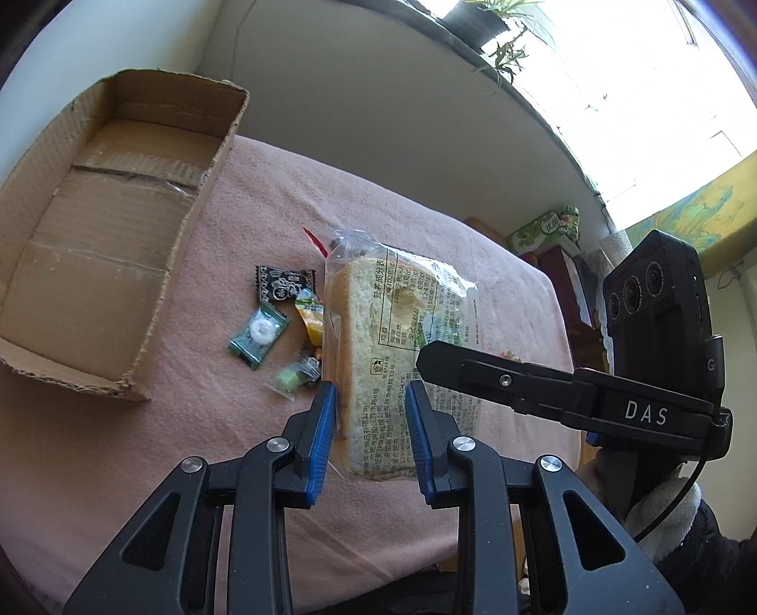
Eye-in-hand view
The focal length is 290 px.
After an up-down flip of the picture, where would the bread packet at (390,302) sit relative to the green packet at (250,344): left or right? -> right
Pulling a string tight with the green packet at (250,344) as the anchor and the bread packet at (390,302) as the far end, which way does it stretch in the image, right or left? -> right
